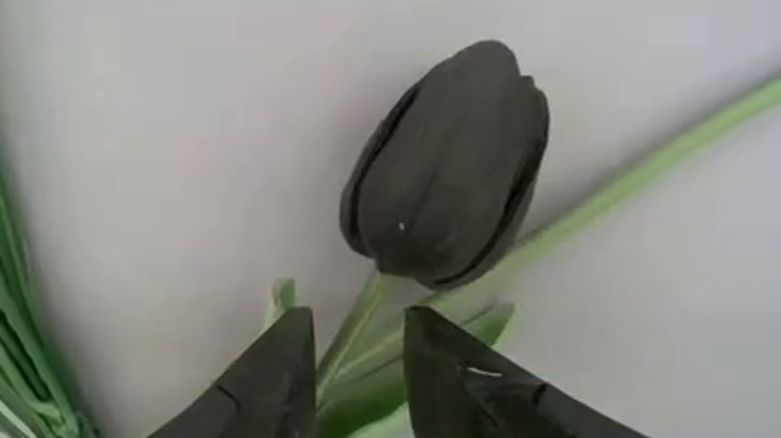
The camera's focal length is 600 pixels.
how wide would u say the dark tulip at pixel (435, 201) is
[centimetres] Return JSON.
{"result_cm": 3.0}
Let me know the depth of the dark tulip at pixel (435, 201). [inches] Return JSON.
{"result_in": 4.1}
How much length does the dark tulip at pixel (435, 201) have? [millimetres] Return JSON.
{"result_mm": 46}
